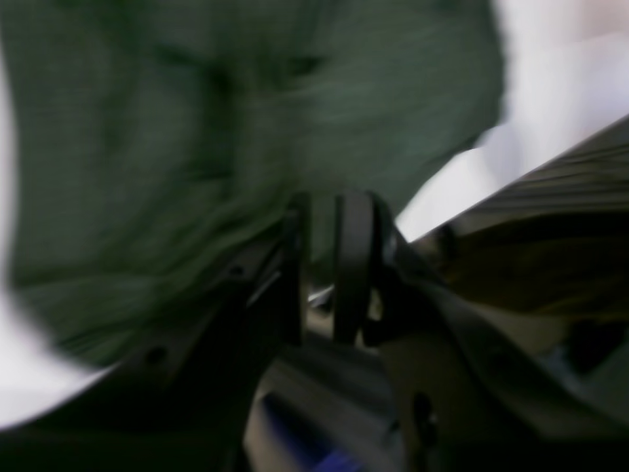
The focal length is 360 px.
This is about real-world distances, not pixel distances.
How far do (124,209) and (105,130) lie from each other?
3.0 cm

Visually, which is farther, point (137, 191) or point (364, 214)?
point (137, 191)

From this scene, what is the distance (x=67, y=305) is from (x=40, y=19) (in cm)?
10.0

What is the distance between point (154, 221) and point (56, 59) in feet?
0.21

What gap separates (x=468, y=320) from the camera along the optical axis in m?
0.07

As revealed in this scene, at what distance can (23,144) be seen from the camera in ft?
0.42

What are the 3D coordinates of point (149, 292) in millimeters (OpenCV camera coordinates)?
(-69, 24, 153)

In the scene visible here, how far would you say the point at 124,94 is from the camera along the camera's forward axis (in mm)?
142

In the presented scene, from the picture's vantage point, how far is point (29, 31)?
0.411 ft

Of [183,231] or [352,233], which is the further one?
[183,231]

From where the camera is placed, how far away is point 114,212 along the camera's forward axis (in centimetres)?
14.2

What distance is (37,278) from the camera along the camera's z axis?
13.4 centimetres

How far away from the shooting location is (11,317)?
13.2cm

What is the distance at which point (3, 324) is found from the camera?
0.13m

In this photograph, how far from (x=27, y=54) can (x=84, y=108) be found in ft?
0.07

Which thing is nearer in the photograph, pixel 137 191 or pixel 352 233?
pixel 352 233

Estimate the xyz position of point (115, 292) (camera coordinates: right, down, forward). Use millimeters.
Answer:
(-79, 22, 147)

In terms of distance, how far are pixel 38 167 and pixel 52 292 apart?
0.04 meters

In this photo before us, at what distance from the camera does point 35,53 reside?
0.416ft

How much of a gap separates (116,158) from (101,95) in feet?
0.08

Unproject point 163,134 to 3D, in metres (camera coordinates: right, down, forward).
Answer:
(-0.061, -0.041, 0.148)
